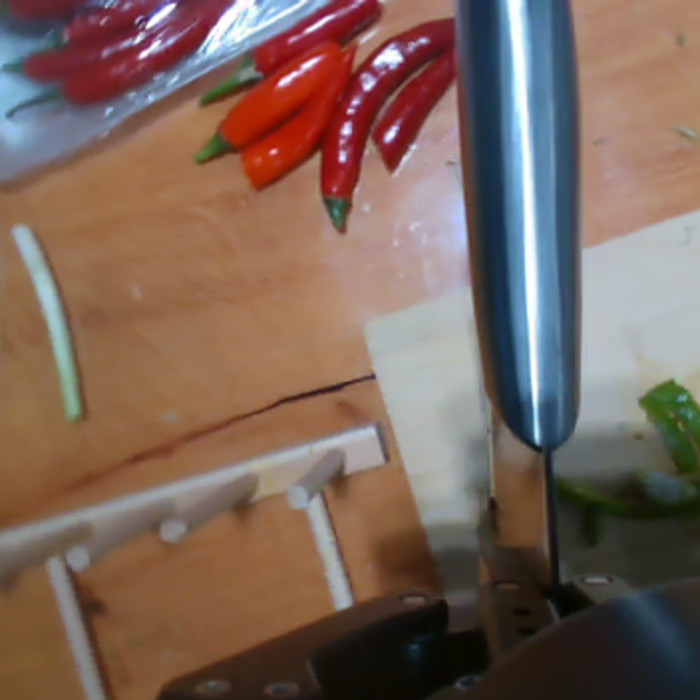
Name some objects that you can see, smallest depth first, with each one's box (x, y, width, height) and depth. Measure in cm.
red chili pepper: [320, 20, 135, 213], 40.6 cm
red chili pepper: [374, 52, 83, 119], 41.0 cm
red chili pepper: [195, 42, 147, 121], 41.1 cm
red chili pepper: [241, 50, 115, 139], 41.6 cm
green onion piece: [12, 225, 72, 197], 43.9 cm

